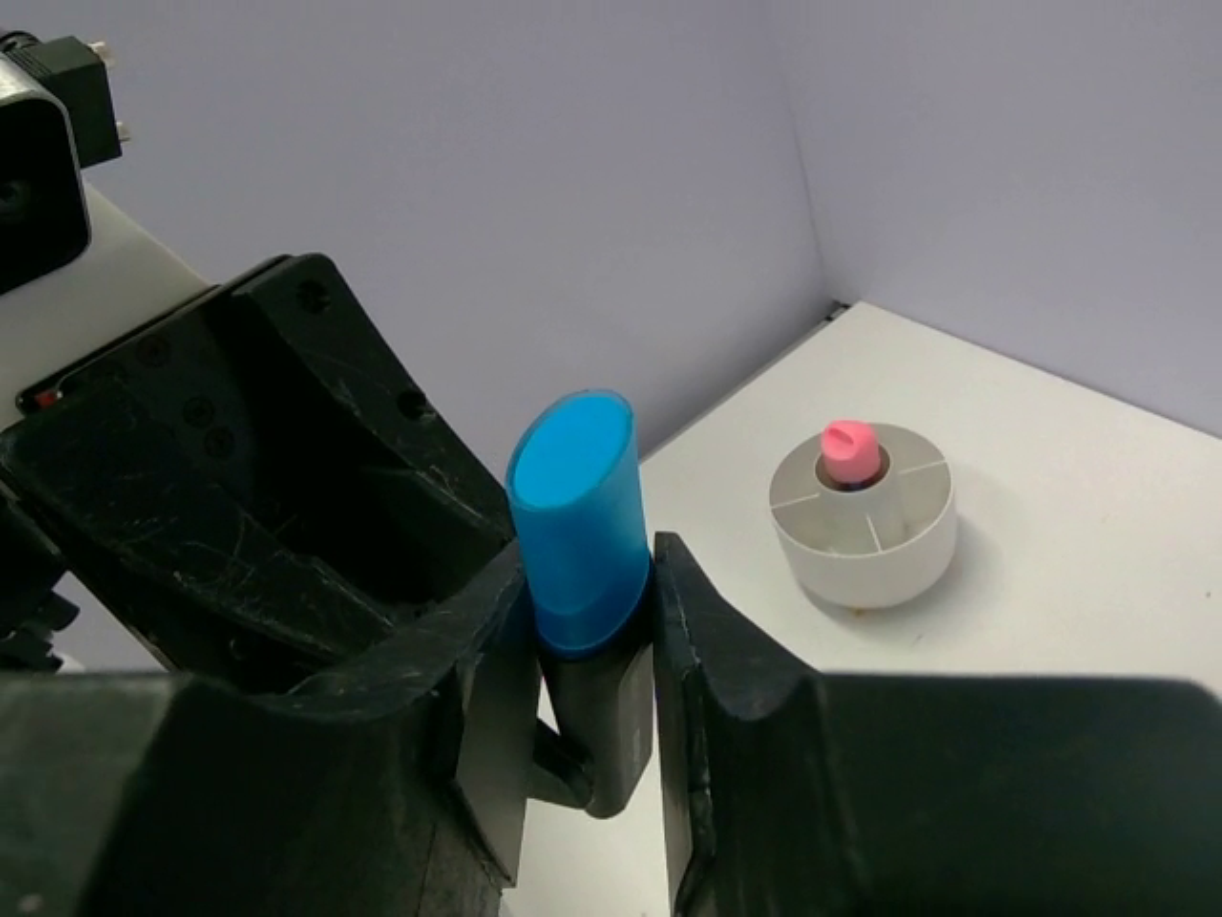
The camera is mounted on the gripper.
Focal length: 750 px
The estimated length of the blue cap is 0.040 m.
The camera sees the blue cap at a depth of 0.103 m.
